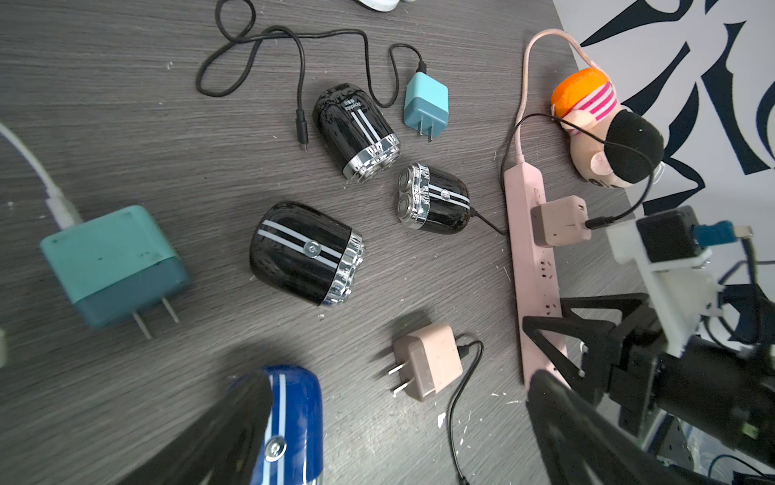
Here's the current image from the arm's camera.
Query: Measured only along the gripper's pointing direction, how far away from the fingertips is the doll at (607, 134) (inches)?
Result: roughly 12.8 in
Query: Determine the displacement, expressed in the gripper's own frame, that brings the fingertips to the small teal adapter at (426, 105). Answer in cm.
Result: right: 3.0 cm, then up: 7.3 cm, then forward: 22.1 cm
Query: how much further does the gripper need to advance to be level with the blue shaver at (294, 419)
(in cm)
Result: roughly 2.6 cm
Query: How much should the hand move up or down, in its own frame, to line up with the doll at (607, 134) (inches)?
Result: up: 1.3 in
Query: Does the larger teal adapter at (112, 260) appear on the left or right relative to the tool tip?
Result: left
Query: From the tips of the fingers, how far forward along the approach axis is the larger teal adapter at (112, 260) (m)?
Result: roughly 0.049 m
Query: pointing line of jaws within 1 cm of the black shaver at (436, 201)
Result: no
